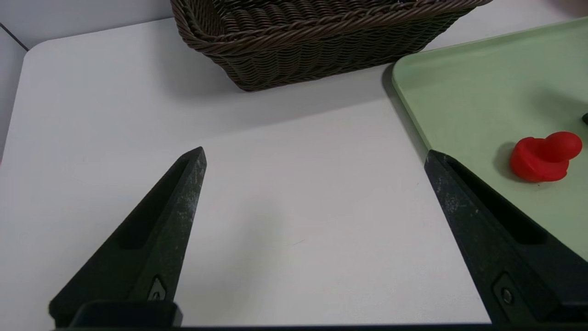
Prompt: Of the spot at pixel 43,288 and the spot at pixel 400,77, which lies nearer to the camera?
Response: the spot at pixel 43,288

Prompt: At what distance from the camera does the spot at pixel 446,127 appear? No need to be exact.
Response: about 308 mm

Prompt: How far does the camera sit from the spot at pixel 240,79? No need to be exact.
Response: about 312 mm

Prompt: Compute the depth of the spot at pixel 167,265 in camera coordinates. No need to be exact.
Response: about 81 mm

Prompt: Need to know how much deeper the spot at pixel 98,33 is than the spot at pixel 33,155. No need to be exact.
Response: about 86 mm

